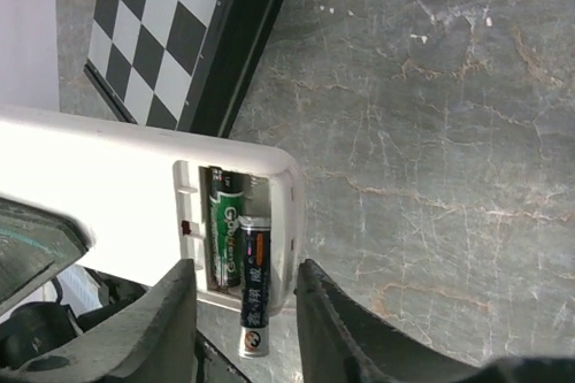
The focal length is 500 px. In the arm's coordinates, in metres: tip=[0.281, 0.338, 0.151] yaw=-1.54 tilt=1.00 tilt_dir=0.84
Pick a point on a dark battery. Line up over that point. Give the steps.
Dark battery: at (257, 285)
Spot straight below the gripper: (246, 267)
Gap right in the picture ≈ 0.007 m
Gap up in the picture ≈ -0.003 m
Picture right, in the arm's axes = (cos(yaw), sin(yaw)) = (cos(-1.54), sin(-1.54)) = (0.031, -1.000)
Picture up, in the arm's axes = (-sin(yaw), cos(yaw)) = (1.000, 0.031)
Move = gap right * picture right + gap up * picture up = 0.007 * (0.031, -1.000) + (-0.003) * (1.000, 0.031) = (-0.003, -0.007) m
Target = tip + move = (0.281, 0.338) + (-0.003, -0.007) = (0.278, 0.331) m
Length of the move = sqrt((-0.003)^2 + (-0.007)^2) = 0.008 m
Lined up already (within 0.02 m)? 0.008 < 0.02, so yes
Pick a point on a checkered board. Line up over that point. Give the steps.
Checkered board: at (169, 4)
Spot straight below the gripper: (246, 267)
Gap right in the picture ≈ -0.193 m
Gap up in the picture ≈ 0.100 m
Picture right, in the arm's axes = (cos(yaw), sin(yaw)) = (cos(-1.54), sin(-1.54)) = (0.031, -1.000)
Picture up, in the arm's axes = (-sin(yaw), cos(yaw)) = (1.000, 0.031)
Move = gap right * picture right + gap up * picture up = -0.193 * (0.031, -1.000) + 0.100 * (1.000, 0.031) = (0.094, 0.196) m
Target = tip + move = (0.281, 0.338) + (0.094, 0.196) = (0.375, 0.534) m
Length of the move = sqrt(0.094^2 + 0.196^2) = 0.217 m
Lined up already (within 0.02 m)? 0.217 >= 0.02, so no
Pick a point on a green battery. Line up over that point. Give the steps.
Green battery: at (227, 231)
Spot straight below the gripper: (246, 267)
Gap right in the picture ≈ -0.005 m
Gap up in the picture ≈ 0.011 m
Picture right, in the arm's axes = (cos(yaw), sin(yaw)) = (cos(-1.54), sin(-1.54)) = (0.031, -1.000)
Picture up, in the arm's axes = (-sin(yaw), cos(yaw)) = (1.000, 0.031)
Move = gap right * picture right + gap up * picture up = -0.005 * (0.031, -1.000) + 0.011 * (1.000, 0.031) = (0.011, 0.005) m
Target = tip + move = (0.281, 0.338) + (0.011, 0.005) = (0.292, 0.343) m
Length of the move = sqrt(0.011^2 + 0.005^2) = 0.012 m
Lined up already (within 0.02 m)? 0.012 < 0.02, so yes
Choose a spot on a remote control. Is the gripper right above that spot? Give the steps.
Remote control: at (77, 169)
Spot straight below the gripper: (246, 267)
Gap right in the picture ≈ -0.045 m
Gap up in the picture ≈ 0.027 m
Picture right, in the arm's axes = (cos(yaw), sin(yaw)) = (cos(-1.54), sin(-1.54)) = (0.031, -1.000)
Picture up, in the arm's axes = (-sin(yaw), cos(yaw)) = (1.000, 0.031)
Move = gap right * picture right + gap up * picture up = -0.045 * (0.031, -1.000) + 0.027 * (1.000, 0.031) = (0.026, 0.046) m
Target = tip + move = (0.281, 0.338) + (0.026, 0.046) = (0.307, 0.384) m
Length of the move = sqrt(0.026^2 + 0.046^2) = 0.053 m
Lined up (within 0.02 m)? 0.053 >= 0.02, so no
